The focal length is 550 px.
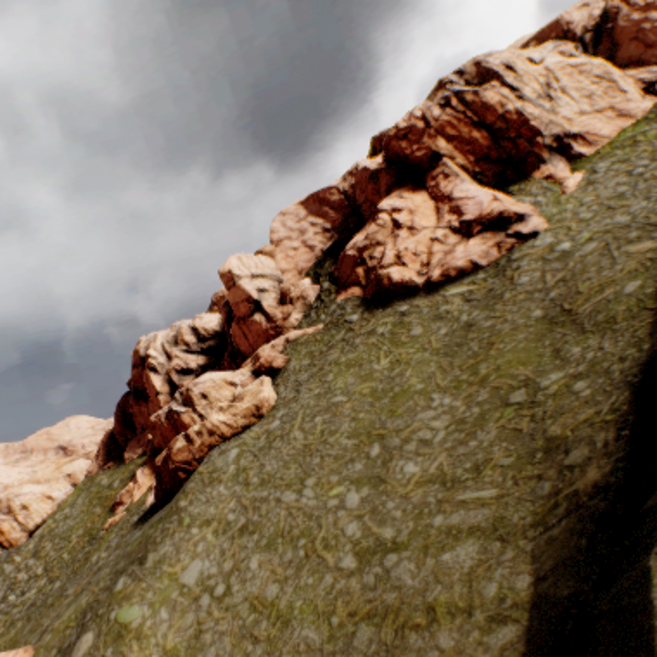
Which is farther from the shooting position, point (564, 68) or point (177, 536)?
point (564, 68)

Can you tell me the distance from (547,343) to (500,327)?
13.5 feet

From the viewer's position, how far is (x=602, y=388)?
21.6 metres

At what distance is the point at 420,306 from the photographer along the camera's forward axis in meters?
39.0

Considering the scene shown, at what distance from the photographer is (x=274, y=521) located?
2661 cm

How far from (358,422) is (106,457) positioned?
132 feet

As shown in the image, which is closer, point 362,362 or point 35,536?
point 362,362

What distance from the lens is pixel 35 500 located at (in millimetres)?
57685

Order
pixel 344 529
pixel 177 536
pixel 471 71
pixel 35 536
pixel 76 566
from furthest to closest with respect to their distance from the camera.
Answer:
pixel 35 536 → pixel 471 71 → pixel 76 566 → pixel 177 536 → pixel 344 529

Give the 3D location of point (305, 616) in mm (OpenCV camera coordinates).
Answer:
(-901, 11373, 20464)

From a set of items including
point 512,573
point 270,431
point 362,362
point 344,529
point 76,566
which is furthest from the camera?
point 76,566

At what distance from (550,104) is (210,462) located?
3746 centimetres

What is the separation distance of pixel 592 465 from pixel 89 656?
75.0 ft

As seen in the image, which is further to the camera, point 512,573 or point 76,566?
point 76,566

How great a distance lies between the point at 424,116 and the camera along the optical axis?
48396 mm

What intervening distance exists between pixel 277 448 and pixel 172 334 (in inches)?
1297

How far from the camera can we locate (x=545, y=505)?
18.5m

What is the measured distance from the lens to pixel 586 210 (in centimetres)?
3855

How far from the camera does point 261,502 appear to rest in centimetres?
2827

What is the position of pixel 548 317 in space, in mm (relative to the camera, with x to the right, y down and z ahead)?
(10813, -278, 29995)

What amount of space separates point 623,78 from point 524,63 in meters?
7.14

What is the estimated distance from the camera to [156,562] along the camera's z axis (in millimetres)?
26982

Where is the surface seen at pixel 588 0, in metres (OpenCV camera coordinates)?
(19.98, -25.26, 51.86)
